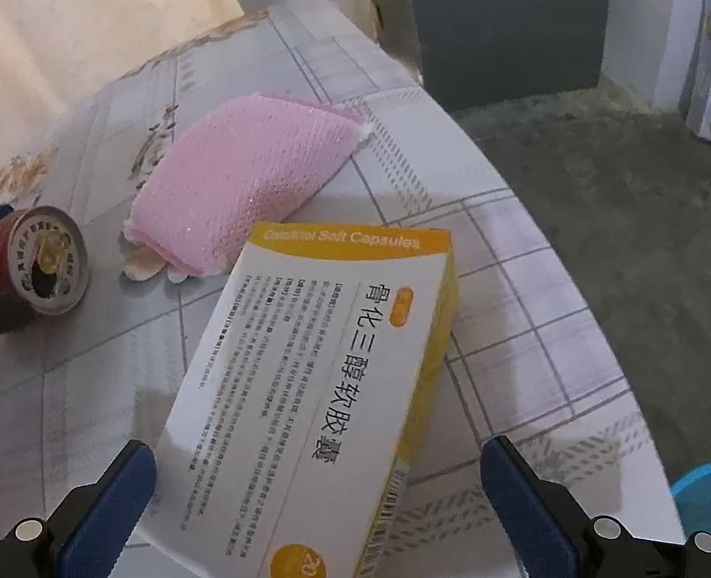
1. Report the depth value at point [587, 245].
26.0 inches
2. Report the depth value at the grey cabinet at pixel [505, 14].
27.2 inches
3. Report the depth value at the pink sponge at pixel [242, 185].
6.0 inches
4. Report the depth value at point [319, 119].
6.7 inches
